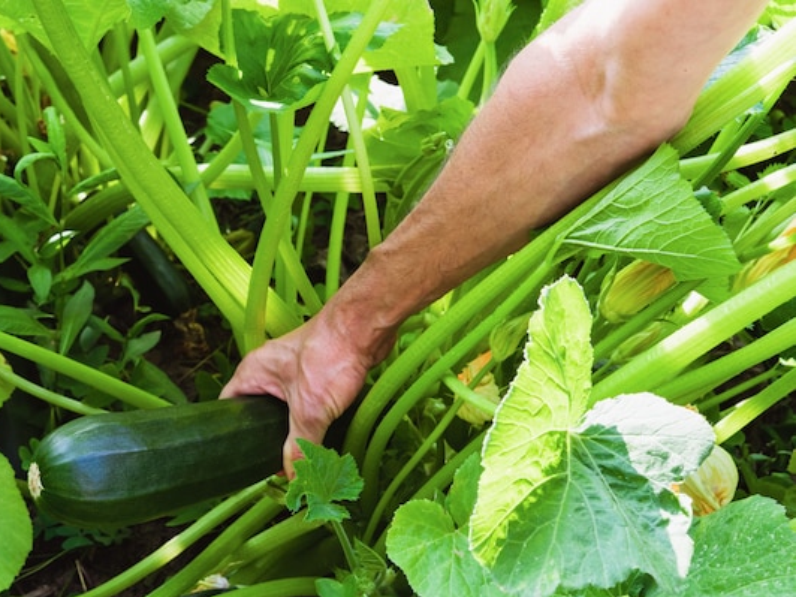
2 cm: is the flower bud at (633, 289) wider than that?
Yes
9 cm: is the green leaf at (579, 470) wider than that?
Yes
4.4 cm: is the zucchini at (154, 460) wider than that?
Yes
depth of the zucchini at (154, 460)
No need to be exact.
Roughly 136 cm
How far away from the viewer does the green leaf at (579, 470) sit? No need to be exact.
Roughly 110 cm
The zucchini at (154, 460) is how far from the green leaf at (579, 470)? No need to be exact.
Roughly 41 cm
